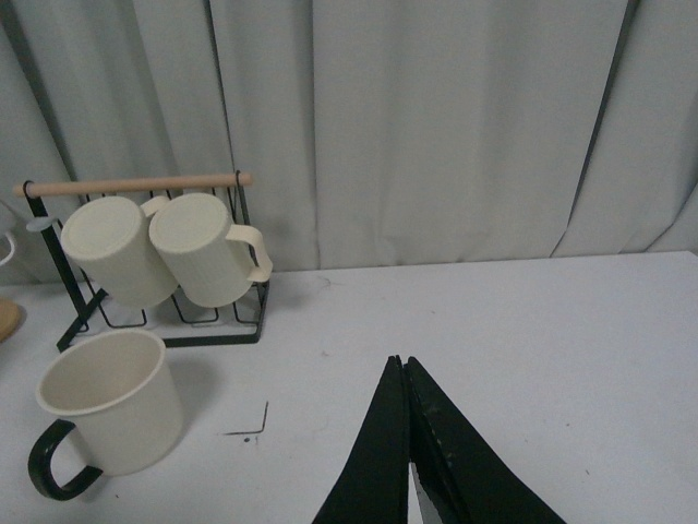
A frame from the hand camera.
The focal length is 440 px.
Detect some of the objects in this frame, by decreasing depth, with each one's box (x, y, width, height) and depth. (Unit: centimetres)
- black metal mug rack: [21, 171, 248, 181]; 55.9 cm
- round wooden object: [0, 298, 21, 45]; 54.4 cm
- grey curtain: [0, 0, 698, 270]; 48.8 cm
- cream mug: [149, 193, 124, 114]; 40.7 cm
- cream mug: [28, 330, 155, 170]; 39.7 cm
- cream mug: [61, 196, 117, 112]; 39.1 cm

